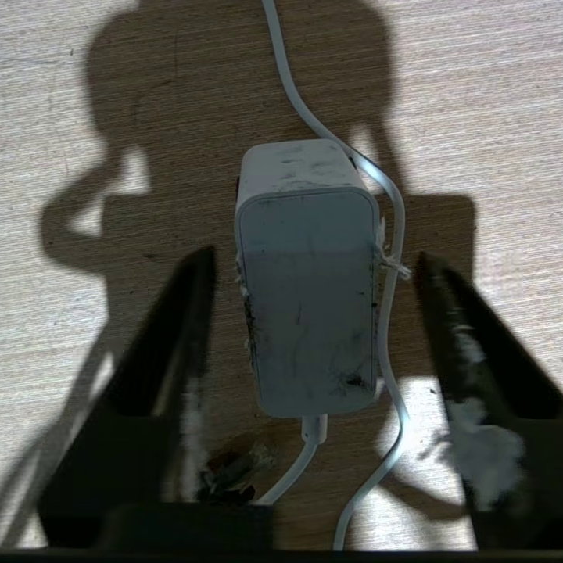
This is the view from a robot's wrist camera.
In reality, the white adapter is 29 mm wide.
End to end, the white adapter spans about 68 mm.
